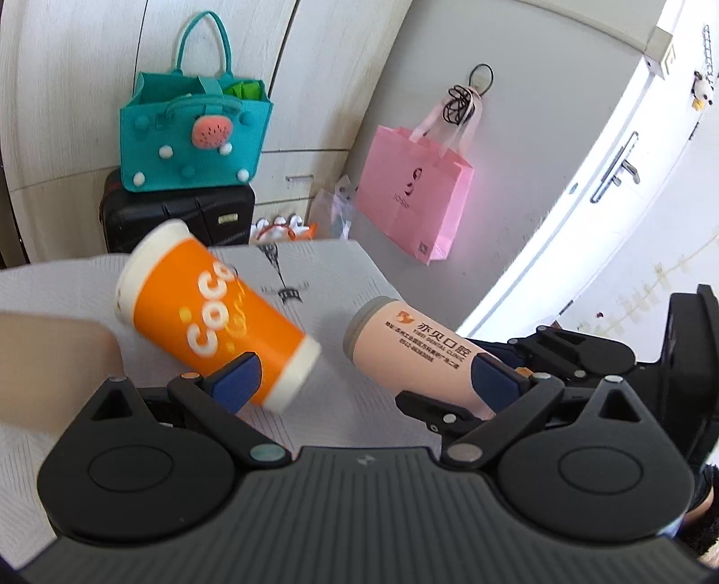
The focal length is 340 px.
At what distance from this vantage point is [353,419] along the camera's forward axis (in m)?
0.246

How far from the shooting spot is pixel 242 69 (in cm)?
64.7

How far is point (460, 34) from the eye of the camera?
26.79 inches

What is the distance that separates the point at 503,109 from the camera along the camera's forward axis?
644mm

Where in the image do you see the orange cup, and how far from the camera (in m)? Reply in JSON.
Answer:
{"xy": [210, 314], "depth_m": 0.189}

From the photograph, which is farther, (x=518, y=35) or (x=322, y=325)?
(x=518, y=35)

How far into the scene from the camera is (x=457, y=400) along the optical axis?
0.616 ft

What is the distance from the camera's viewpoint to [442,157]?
719 millimetres

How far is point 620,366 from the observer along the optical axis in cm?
15.8

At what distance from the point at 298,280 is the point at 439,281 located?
609 millimetres

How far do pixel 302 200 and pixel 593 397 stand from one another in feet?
3.691

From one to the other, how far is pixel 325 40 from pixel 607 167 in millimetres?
756

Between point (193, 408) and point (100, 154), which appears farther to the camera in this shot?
point (100, 154)

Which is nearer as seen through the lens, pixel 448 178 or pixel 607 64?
pixel 607 64

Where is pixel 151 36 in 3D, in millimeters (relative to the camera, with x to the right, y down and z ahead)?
(-438, -496, 447)

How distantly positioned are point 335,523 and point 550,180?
0.717 meters

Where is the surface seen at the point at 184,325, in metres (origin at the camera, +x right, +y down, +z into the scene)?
(-0.111, 0.030, 0.185)

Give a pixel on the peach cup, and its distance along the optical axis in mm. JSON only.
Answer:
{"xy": [404, 346], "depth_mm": 210}

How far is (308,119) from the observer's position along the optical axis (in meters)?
0.885
